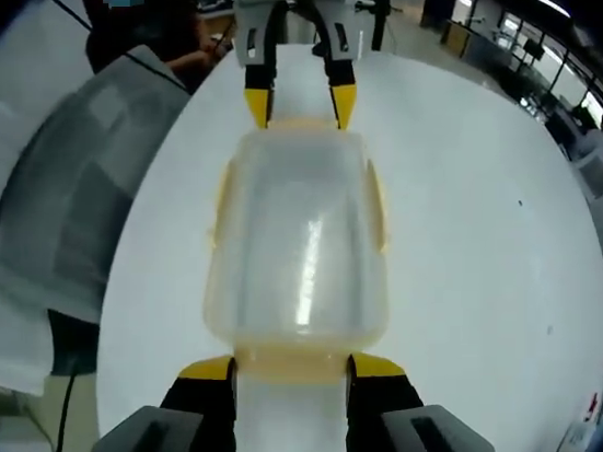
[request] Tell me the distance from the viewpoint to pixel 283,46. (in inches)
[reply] about 19.3 in
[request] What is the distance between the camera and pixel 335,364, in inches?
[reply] about 4.1 in
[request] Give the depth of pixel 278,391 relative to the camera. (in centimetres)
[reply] about 15.7 cm
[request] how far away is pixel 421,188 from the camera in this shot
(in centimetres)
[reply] about 25.4 cm
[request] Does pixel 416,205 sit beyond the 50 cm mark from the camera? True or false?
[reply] false
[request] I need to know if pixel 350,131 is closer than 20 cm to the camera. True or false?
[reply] false
